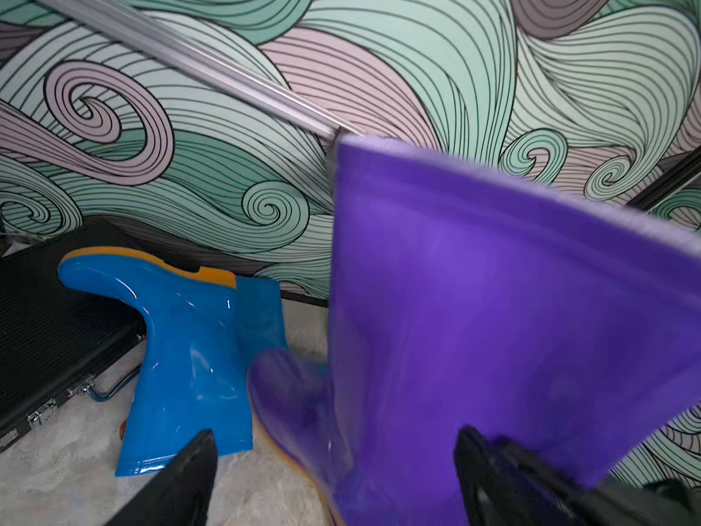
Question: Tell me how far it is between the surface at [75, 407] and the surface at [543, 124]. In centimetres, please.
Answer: Measured in 3D, the distance from the surface at [75, 407] to the surface at [543, 124] is 87.0 centimeters.

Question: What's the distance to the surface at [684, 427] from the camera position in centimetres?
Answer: The surface at [684, 427] has a depth from the camera of 59.4 centimeters.

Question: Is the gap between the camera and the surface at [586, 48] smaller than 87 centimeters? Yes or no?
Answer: Yes

